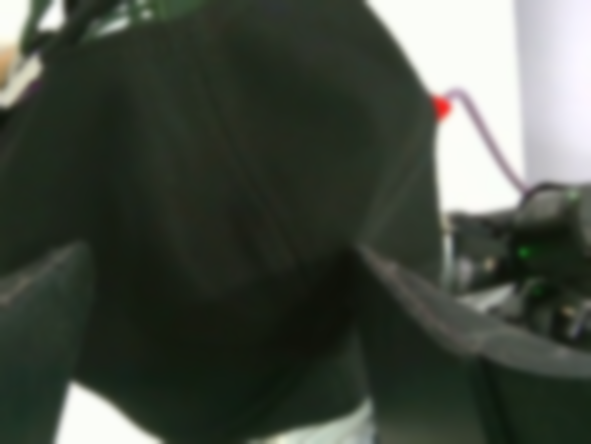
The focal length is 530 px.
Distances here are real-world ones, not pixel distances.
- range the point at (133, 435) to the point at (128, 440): 0.2 in
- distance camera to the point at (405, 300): 4.1 in
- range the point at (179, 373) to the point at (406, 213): 3.5 in
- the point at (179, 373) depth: 6.3 in
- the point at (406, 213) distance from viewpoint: 7.1 in
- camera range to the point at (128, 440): 16.2 in
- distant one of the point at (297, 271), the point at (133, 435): the point at (133, 435)
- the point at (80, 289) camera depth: 5.3 in
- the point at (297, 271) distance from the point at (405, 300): 2.0 in
